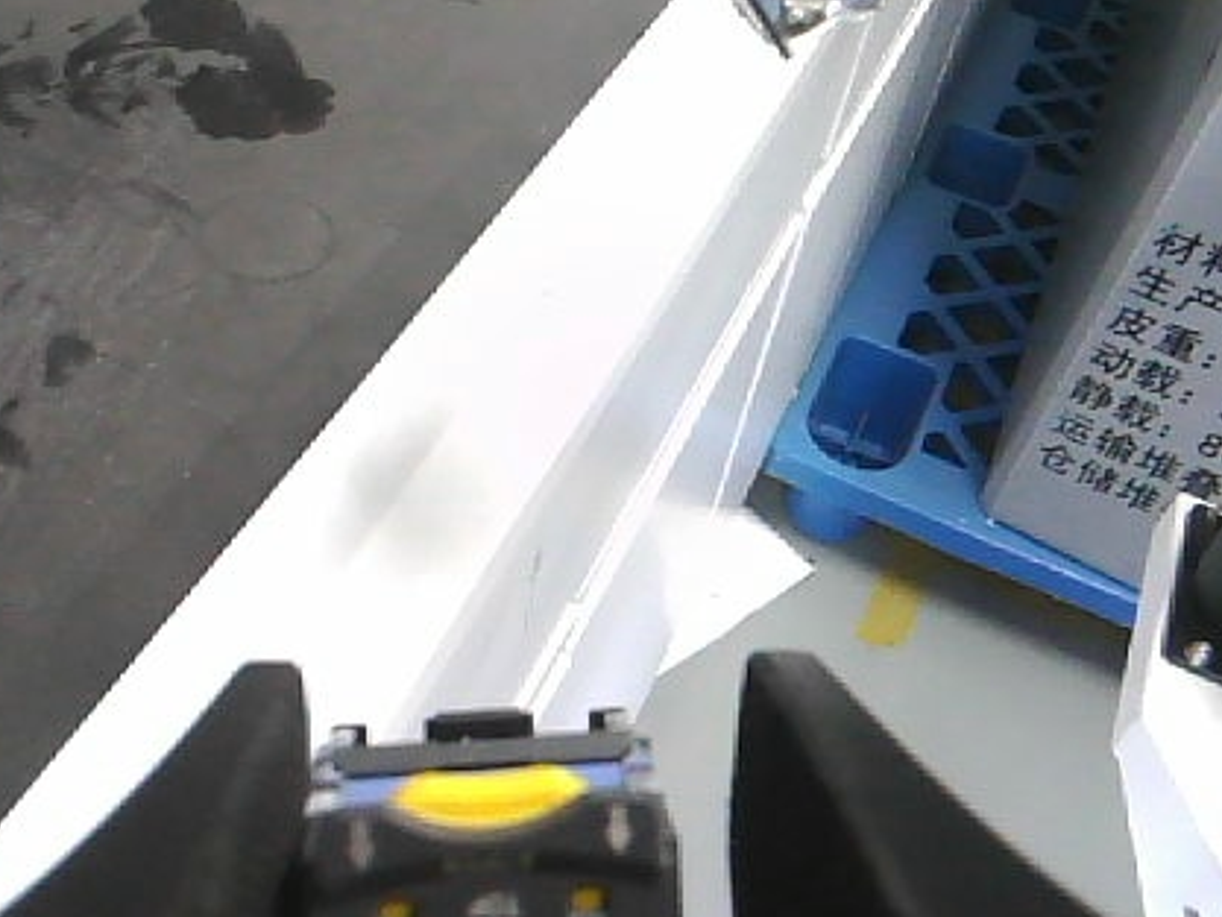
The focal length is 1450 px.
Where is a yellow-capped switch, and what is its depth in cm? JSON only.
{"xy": [479, 801], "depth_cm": 10.7}
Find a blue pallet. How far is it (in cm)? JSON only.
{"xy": [889, 435], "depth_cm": 130.5}
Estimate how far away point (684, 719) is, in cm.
120.2
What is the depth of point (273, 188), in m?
0.48
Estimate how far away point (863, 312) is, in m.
1.38
